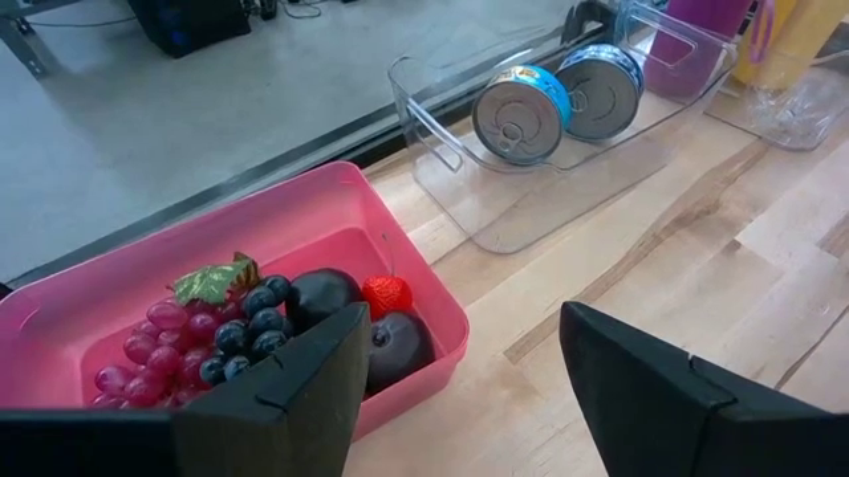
If sunlight bounced off a mirror at the strawberry near (x=388, y=293) and landed on the green leaf near (x=204, y=285), which way in the frame would the reflected light travel, right or left?
=> Left
For a vector drawn from the green leaf near (x=204, y=285) to the strawberry near (x=388, y=293) in image coordinates, does its horizontal component point right or left?
=> Right
